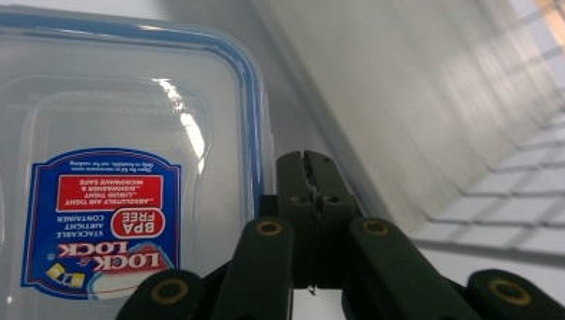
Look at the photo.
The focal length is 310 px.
Measured from the camera, the farther of the spot at [0, 115] and the spot at [450, 313] is the spot at [0, 115].
The depth of the spot at [489, 12] is 0.202 m.
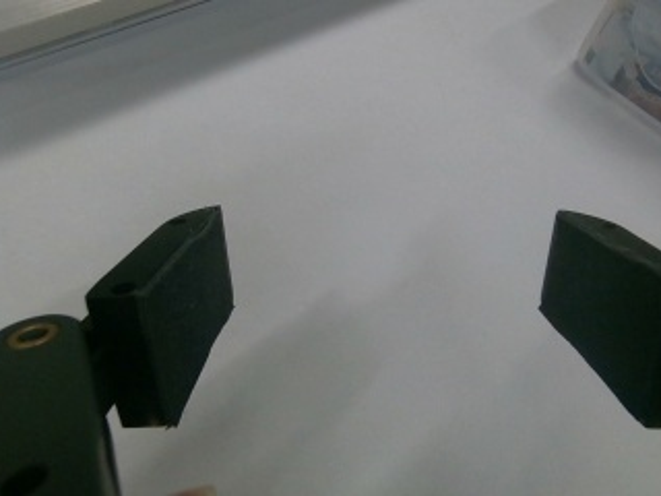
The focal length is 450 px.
Measured from the camera, the farther of the spot at [279, 199] and the spot at [595, 135] is the spot at [595, 135].
The depth of the spot at [219, 79] is 0.189 m.
